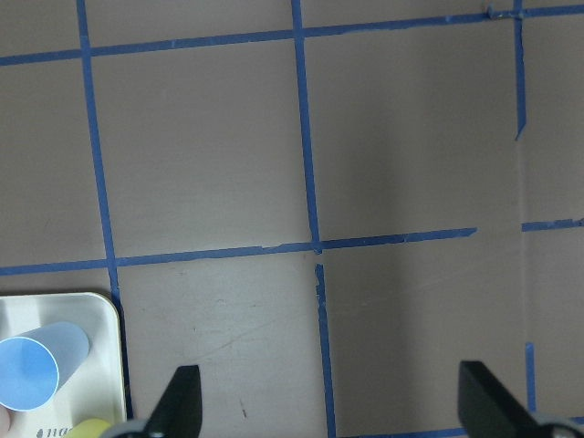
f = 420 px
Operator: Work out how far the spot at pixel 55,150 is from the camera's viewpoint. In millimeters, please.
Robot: 485 mm
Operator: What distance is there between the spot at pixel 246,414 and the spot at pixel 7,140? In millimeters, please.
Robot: 425 mm
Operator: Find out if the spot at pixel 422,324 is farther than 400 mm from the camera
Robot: yes
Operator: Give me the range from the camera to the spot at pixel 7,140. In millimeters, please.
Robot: 484 mm
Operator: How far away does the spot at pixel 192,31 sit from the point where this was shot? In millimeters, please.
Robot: 473 mm
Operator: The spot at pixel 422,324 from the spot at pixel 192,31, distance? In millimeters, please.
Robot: 427 mm
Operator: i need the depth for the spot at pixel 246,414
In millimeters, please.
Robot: 510 mm
